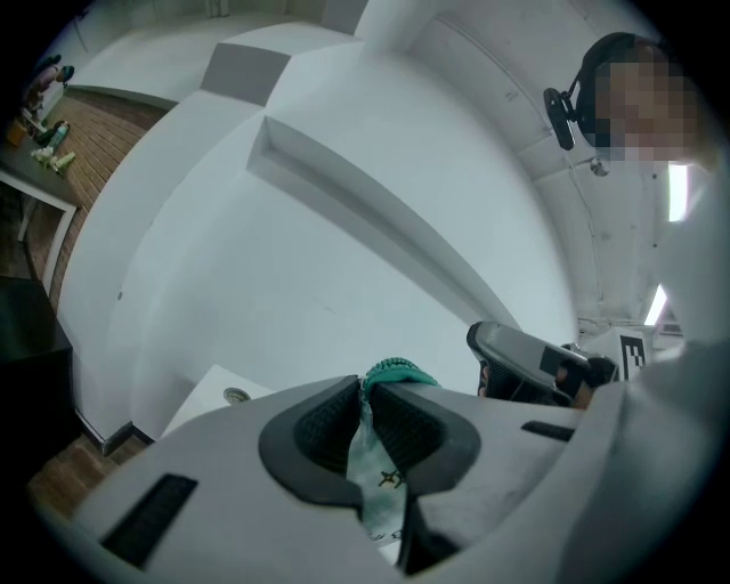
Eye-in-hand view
* **the point at (248, 364) z distance from camera:** 509 mm.
* **the point at (209, 221) depth (from camera):** 467 mm.
* **camera depth of the point at (456, 399):** 70 mm.
